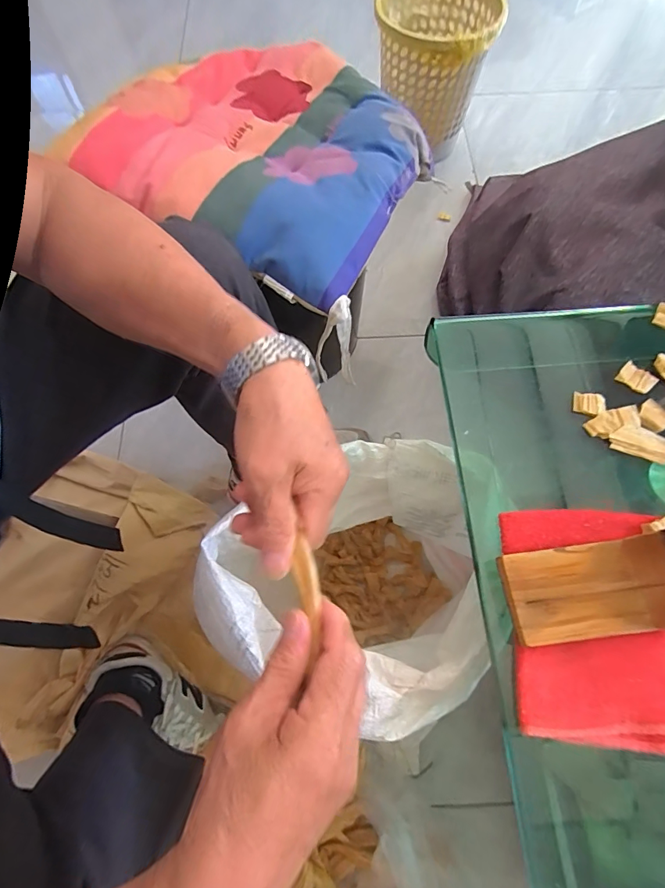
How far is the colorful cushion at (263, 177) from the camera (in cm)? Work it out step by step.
Opposite edges: (88, 113), (352, 289)
Physical span: about 38.1 cm
Span in pixels = sqrt((352 - 88)^2 + (289 - 113)^2) = 317 px
Focal length: about 430 px
Distance = focal length * physical span / span in pixels = 430 * 38.1 / 317 = 51.7 cm
